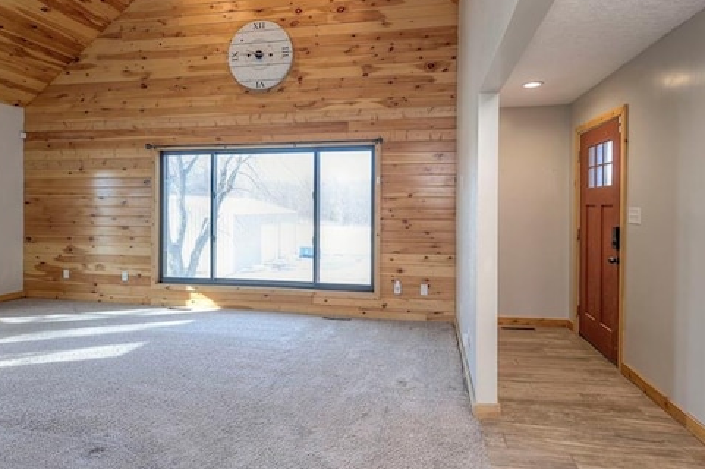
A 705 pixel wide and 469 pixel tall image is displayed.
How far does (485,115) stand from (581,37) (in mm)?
795

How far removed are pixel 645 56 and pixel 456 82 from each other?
181 centimetres

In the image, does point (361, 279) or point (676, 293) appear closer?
point (676, 293)

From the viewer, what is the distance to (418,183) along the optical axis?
4441 mm

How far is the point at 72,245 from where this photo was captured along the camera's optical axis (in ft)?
17.5

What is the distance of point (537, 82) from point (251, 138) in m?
3.07

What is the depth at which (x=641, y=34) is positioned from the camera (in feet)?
8.15

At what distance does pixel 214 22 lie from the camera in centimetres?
472

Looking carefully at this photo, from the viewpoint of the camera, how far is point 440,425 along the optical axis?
2.40 metres

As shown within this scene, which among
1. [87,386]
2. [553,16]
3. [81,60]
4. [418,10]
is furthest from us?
[81,60]

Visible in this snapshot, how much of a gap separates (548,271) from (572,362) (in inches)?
46.7

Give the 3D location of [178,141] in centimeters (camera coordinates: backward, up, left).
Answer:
(-494, 114, 212)

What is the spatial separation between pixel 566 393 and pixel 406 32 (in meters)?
3.66

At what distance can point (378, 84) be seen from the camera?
441cm

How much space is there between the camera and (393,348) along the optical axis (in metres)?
3.67

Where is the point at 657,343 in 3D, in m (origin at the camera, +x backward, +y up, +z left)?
(-2.72, -0.70, -1.98)

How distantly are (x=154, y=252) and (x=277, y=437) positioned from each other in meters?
3.59

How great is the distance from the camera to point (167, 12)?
4816 mm

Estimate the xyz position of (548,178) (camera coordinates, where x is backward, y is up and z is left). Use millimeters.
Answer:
(-4244, 598, -2046)

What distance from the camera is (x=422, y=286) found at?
4484 mm

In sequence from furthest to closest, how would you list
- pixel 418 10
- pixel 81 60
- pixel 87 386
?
pixel 81 60 > pixel 418 10 > pixel 87 386

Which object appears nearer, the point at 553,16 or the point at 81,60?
the point at 553,16

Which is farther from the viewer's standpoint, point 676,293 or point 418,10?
point 418,10
